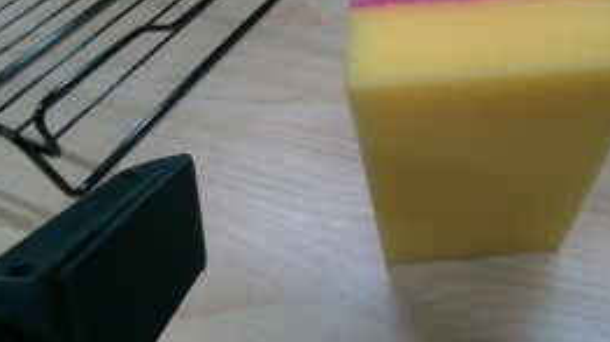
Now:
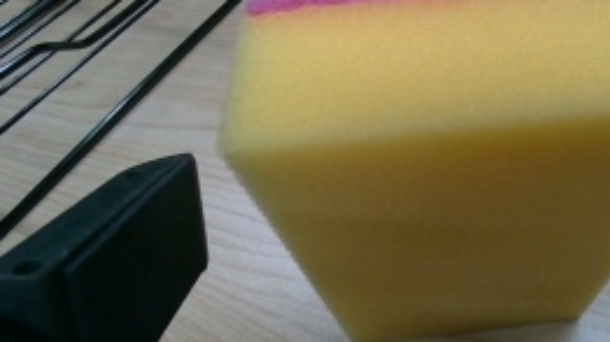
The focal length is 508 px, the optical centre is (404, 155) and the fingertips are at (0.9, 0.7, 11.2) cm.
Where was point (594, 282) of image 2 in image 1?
[570, 210]
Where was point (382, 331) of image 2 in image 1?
[410, 254]
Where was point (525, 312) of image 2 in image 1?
[518, 239]
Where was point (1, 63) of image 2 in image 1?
[91, 45]
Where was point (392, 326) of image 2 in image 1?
[418, 249]
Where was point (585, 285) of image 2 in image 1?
[563, 212]
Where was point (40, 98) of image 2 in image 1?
[127, 74]
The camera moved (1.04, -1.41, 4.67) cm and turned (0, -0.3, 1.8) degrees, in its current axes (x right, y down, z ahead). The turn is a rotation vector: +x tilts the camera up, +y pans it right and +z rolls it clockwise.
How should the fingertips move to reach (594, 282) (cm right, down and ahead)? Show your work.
In image 1: (570, 210)
Lens distortion: small
With the camera's turn undone = (570, 210) rotated by (0, 0.3, -1.8) degrees = (575, 205)
Parallax in y = 205 - 282 = -77 px
Pixels from centre = 205 - 155 = 50 px
Depth = (focal length * move down - pixels from centre * move ahead) / parallax = (508 * (-1.41) - 50 * 4.67) / (-77) = (-716.28 - 233.5) / (-77) = -949.78 / (-77) = 12.3 cm
Right of the camera = (x - centre x) * depth / focal length = (594 - 404) * 12.3 / 508 = 4.6 cm
Down from the camera = (y - centre y) * depth / focal length = (282 - 155) * 12.3 / 508 = 3.1 cm
Offset = (right, down, depth) - fingertips = (4.6, 3.1, 12.3) - (0.9, 0.7, 11.2) = (3.7, 2.4, 1.1) cm
Between the fingers? no
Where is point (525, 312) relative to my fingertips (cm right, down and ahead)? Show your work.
In image 1: (518, 239)
Lens distortion: small
With the camera's turn undone = (518, 239) rotated by (0, 0.3, -1.8) degrees = (523, 235)
Parallax in y = 235 - 312 = -77 px
Pixels from centre = 235 - 155 = 80 px
Depth = (focal length * move down - pixels from centre * move ahead) / parallax = (508 * (-1.41) - 80 * 4.67) / (-77) = (-716.28 - 373.6) / (-77) = -1089.88 / (-77) = 14.2 cm
Right of the camera = (x - centre x) * depth / focal length = (525 - 404) * 14.2 / 508 = 3.4 cm
Down from the camera = (y - centre y) * depth / focal length = (312 - 155) * 14.2 / 508 = 4.4 cm
Offset = (right, down, depth) - fingertips = (3.4, 4.4, 14.2) - (0.9, 0.7, 11.2) = (2.5, 3.7, 3.0) cm
Between the fingers? no
